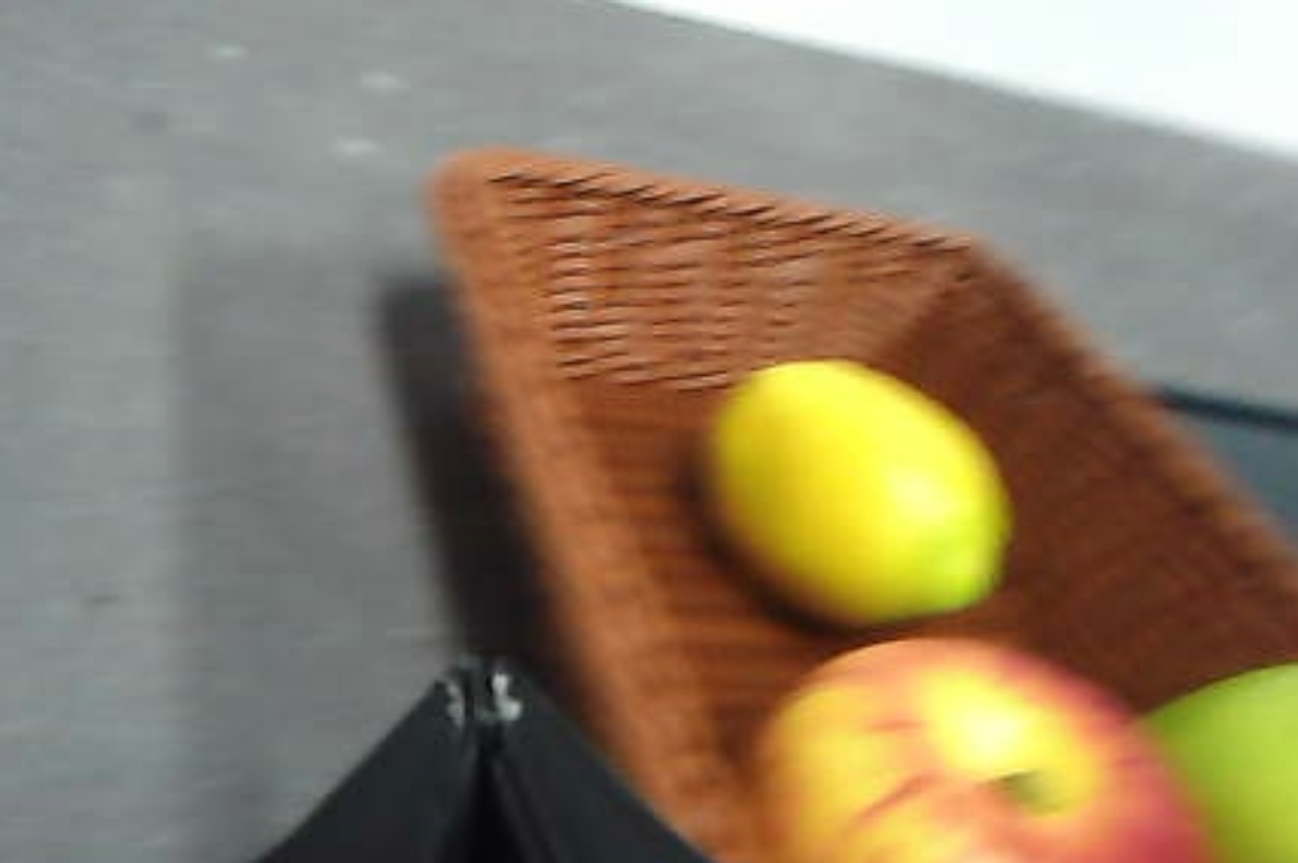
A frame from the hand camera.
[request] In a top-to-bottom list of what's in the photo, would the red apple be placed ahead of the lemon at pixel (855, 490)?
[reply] no
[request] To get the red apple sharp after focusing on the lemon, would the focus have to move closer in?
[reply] yes
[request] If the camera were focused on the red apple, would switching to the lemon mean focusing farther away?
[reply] yes
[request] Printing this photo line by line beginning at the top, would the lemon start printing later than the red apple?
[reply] no
